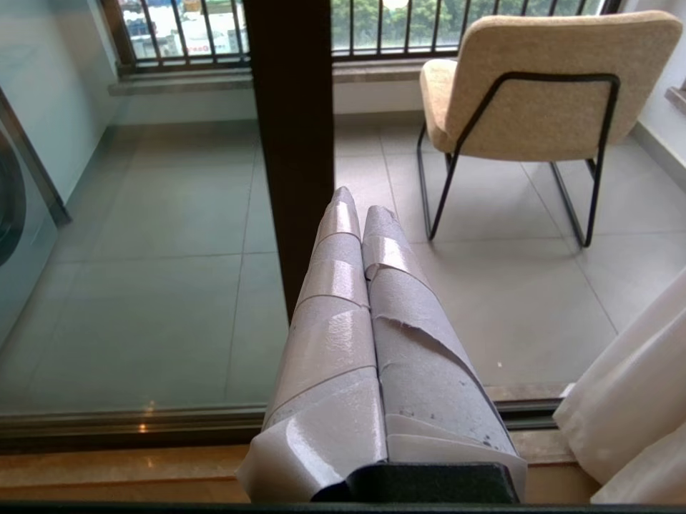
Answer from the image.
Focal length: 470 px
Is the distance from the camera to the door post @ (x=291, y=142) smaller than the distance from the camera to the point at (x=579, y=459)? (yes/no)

yes

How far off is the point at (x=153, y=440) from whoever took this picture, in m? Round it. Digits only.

1.12

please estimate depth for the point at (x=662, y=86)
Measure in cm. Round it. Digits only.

204

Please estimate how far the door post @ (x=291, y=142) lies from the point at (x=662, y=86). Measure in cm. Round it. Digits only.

213

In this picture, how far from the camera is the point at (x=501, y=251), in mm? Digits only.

1703

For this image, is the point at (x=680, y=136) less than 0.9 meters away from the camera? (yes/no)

no

